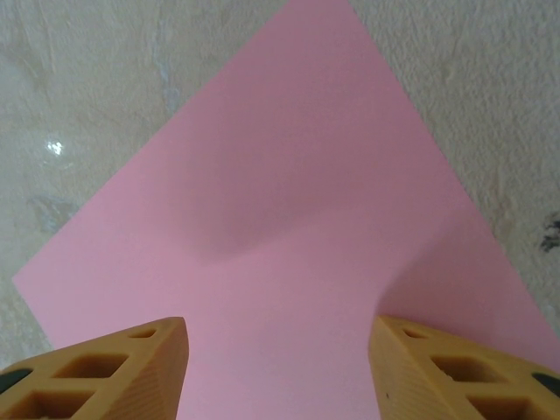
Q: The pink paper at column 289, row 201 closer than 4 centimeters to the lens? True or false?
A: false
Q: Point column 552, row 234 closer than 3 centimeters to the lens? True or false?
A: false
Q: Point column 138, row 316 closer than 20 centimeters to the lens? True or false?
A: true
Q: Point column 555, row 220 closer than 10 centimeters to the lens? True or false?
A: true
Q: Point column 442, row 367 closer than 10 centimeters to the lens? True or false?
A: true
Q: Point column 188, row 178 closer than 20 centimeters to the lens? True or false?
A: true
